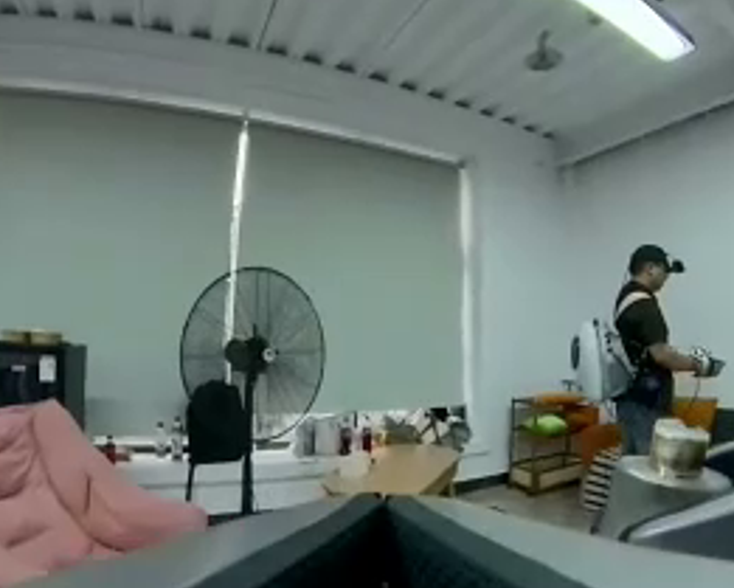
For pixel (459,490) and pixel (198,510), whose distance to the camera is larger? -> pixel (459,490)
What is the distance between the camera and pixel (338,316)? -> 295 cm
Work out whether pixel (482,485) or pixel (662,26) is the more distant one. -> pixel (482,485)
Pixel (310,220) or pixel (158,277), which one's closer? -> pixel (158,277)
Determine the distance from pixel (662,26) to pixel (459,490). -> 321 cm
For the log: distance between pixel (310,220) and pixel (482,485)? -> 240 cm
